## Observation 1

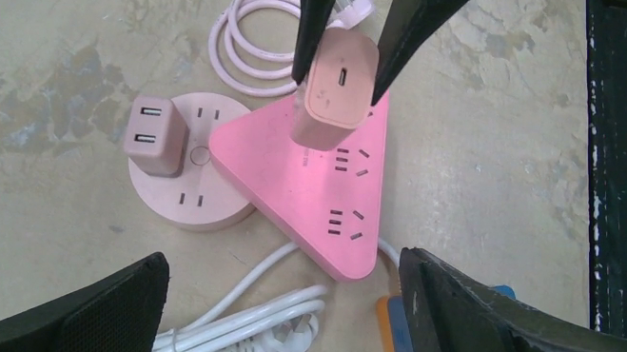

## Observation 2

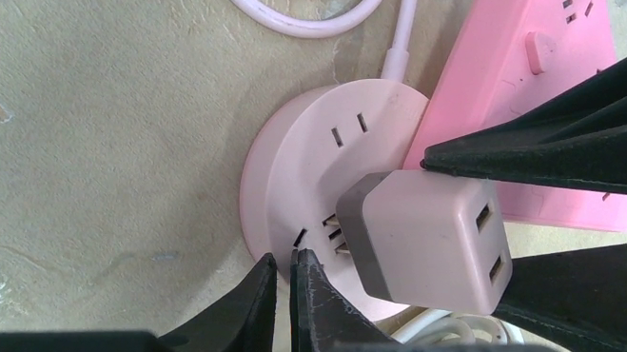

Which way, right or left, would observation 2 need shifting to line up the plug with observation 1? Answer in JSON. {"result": "left"}
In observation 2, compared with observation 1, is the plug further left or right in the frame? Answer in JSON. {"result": "right"}
